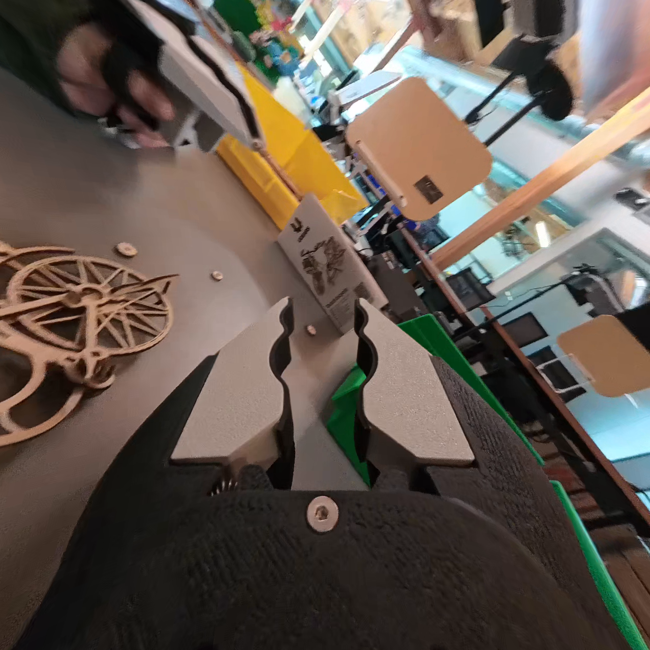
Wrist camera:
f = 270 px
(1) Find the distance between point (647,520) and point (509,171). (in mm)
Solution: 4996 mm
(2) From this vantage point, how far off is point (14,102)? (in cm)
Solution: About 18.9 cm.
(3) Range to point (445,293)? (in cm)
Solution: I'd say 184.3 cm.
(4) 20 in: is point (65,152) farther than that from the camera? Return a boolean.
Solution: False
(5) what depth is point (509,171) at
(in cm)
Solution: About 439.8 cm.
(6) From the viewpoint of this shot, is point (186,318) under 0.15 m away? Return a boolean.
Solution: False
